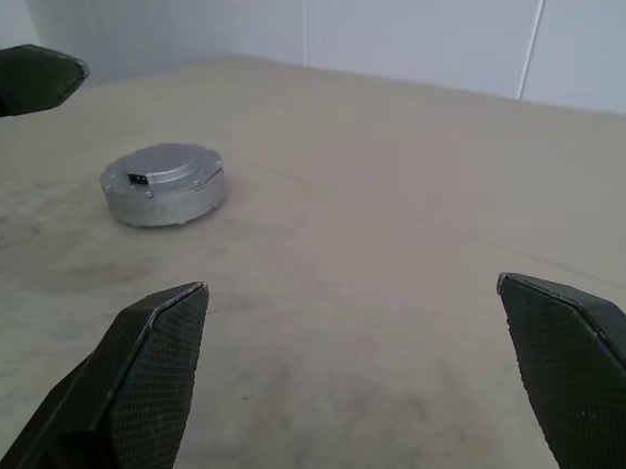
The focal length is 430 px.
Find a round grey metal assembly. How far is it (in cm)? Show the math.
Position in the image: (160, 185)
Edge pixels: (103, 191), (223, 178)
Span in pixels = √((223 − 103)² + (191 − 178)²) = 121 px
True span ≈ 8.5 cm
Depth = focal length × true span ÷ span in pixels = 430 × 8.5 ÷ 121 = 30.2 cm
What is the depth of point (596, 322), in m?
0.070
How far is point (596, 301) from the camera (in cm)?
7.5
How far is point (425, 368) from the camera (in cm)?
20.6
